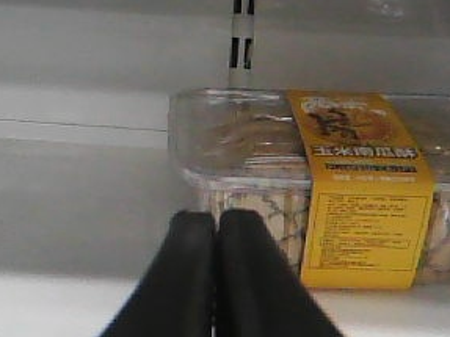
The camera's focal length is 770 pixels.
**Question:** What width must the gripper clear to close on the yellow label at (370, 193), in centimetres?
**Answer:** 7.2 centimetres

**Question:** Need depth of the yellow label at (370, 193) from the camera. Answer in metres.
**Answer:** 0.455 metres

